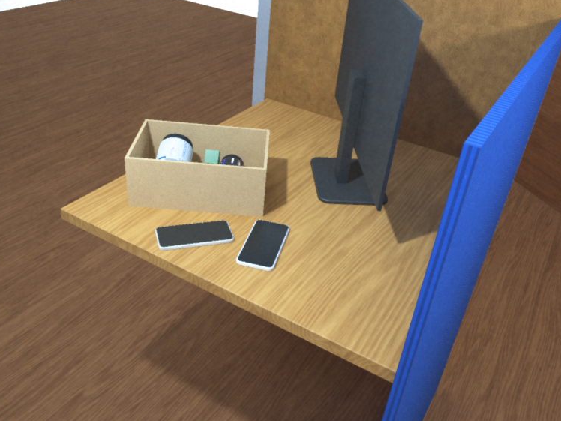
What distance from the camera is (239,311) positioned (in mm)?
2256

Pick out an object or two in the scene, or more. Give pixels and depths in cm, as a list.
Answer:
- phone [193,235]: 114.7 cm
- block [212,157]: 130.6 cm
- monitor [369,97]: 119.4 cm

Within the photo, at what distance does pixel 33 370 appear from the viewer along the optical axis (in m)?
1.928

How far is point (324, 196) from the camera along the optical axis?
51.87 inches

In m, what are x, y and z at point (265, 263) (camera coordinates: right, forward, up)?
(-0.029, 1.088, -0.105)

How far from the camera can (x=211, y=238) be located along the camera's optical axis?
1.143m

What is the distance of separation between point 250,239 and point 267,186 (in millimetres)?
234

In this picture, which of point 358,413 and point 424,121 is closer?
point 424,121

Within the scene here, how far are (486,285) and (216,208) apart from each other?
68.08 inches

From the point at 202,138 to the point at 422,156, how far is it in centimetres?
62.6

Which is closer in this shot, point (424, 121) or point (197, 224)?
point (197, 224)

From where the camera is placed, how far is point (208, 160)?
1.305m

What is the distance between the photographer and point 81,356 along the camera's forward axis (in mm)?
1995

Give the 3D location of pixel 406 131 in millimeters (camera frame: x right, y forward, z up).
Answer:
(367, 1622, 230)

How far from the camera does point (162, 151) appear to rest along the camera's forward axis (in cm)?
125.9

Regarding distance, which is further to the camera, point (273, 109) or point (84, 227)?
point (273, 109)

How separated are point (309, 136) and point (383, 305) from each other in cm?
71.1

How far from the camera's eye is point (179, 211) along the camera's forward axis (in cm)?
123.1
